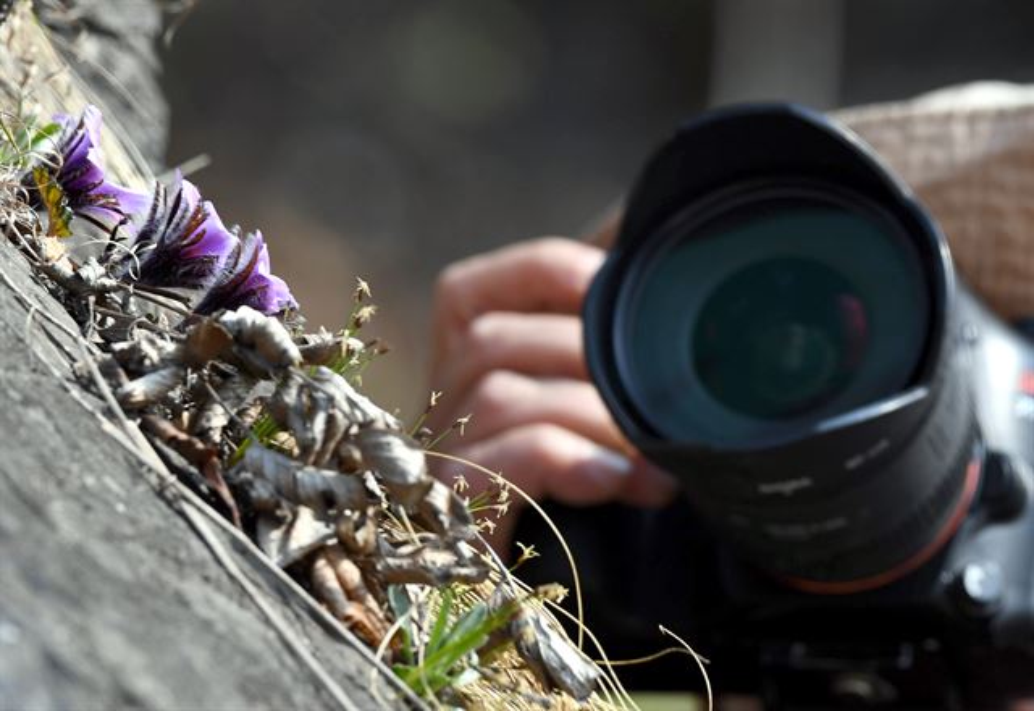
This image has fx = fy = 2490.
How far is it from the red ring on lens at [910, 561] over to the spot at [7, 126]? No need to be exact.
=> 27 cm.
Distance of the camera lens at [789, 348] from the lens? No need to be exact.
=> 61 cm.
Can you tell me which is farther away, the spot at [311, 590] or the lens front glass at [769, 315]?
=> The lens front glass at [769, 315].
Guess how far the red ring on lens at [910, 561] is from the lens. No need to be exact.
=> 61 cm.
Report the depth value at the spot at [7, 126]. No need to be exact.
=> 42 cm.
